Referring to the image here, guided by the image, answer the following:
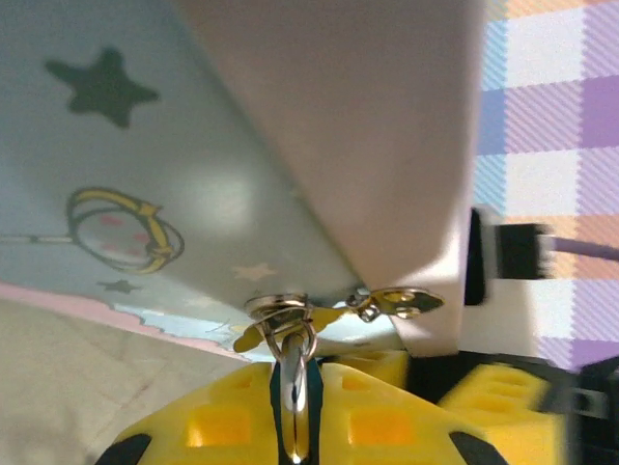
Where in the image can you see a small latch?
[399, 300]

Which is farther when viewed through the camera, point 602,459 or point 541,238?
point 541,238

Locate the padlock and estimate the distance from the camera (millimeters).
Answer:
(298, 393), 72 millimeters

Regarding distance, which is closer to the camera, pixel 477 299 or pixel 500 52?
pixel 477 299

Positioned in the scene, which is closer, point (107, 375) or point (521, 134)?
point (107, 375)

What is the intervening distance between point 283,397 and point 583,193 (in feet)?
2.011

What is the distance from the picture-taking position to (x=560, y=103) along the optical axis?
546 mm

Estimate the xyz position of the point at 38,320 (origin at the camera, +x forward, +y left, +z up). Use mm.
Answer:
(97, 67, -22)

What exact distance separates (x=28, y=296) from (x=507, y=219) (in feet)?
1.999

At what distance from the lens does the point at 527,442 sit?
9.4 cm

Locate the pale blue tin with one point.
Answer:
(123, 170)

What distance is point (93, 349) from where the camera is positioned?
11.3 cm

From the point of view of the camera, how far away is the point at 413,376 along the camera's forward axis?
16.1cm

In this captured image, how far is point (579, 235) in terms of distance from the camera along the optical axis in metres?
0.563

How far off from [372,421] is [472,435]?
16 mm

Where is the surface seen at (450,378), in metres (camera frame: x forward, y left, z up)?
(0.158, -0.054, -0.056)

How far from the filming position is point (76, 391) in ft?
0.352

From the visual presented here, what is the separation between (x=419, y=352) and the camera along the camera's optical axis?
15.8 cm

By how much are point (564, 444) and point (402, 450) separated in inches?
2.49

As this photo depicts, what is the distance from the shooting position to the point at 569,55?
53.4cm
